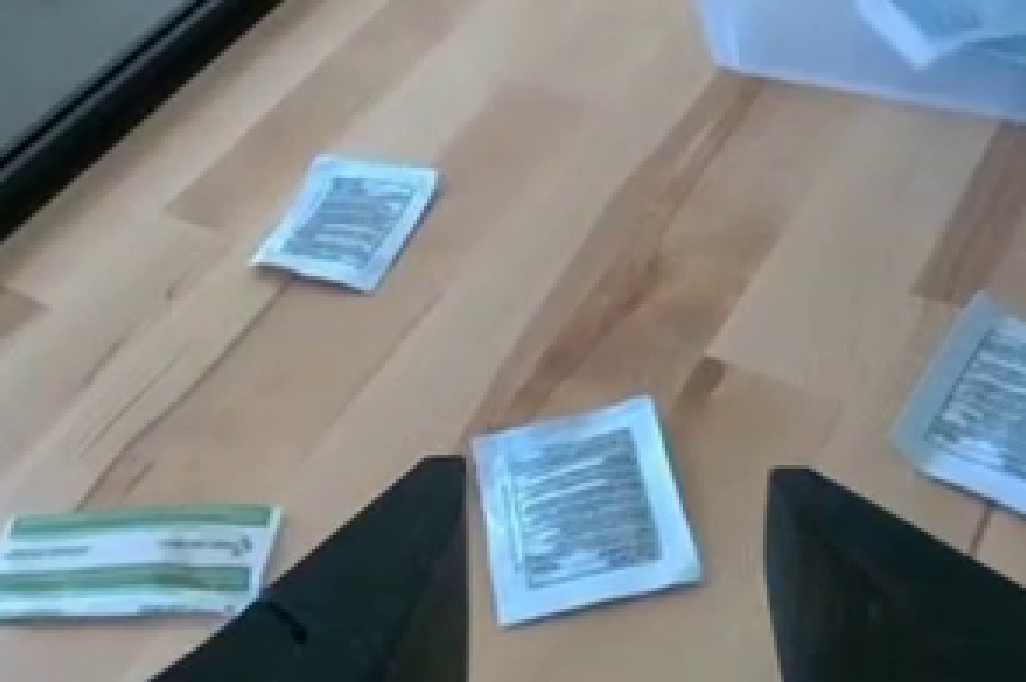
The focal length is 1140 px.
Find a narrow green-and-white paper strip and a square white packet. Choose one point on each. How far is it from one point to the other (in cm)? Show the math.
Narrow green-and-white paper strip: pixel (169, 561), depth ≈ 31.2 cm
Square white packet: pixel (590, 536), depth ≈ 29.0 cm
Gap across the image ≈ 11.5 cm
Depth gap = 31.2 - 29.0 = 2.2 cm
Distance = √(gap across the image² + depth gap²) = √(11.5² + 2.2²) = 11.7 cm
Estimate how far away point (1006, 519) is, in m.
0.272
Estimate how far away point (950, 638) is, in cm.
7.1
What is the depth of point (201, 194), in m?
0.429
